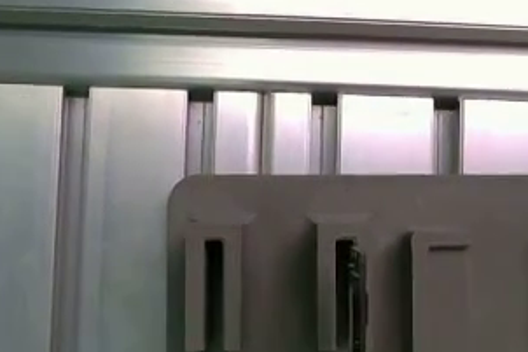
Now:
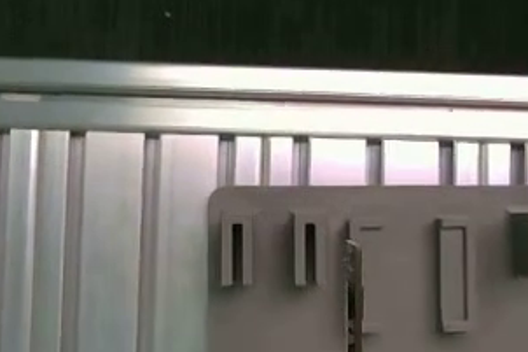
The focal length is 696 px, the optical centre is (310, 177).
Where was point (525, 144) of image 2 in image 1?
out of view
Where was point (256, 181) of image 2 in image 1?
[249, 166]
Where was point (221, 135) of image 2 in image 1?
[191, 90]
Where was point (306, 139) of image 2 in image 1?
[334, 97]
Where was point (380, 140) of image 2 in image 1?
[456, 101]
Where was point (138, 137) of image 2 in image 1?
[54, 92]
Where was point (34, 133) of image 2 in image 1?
out of view
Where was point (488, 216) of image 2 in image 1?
out of view
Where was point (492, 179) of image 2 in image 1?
out of view
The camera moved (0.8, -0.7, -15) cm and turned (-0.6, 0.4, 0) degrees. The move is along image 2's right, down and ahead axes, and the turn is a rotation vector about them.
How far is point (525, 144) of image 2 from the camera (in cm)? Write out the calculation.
In image 1: out of view, so can't triangulate
Depth: about 38.1 cm
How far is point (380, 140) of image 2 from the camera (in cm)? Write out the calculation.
In image 1: (456, 101)
Lens distortion: small
Corrected for the turn = (456, 101) rotated by (0.6, -0.4, 0) degrees = (451, 94)
Parallax in x = 451 - 380 = 71 px
Pixels from centre = 451 - 310 = 141 px
Depth = (focal length * move right - pixels from centre * move ahead) / parallax = (696 * 0.8 - 141 * (-15)) / 71 = (556.8 - (-2115)) / 71 = 2671.8 / 71 = 37.6 cm
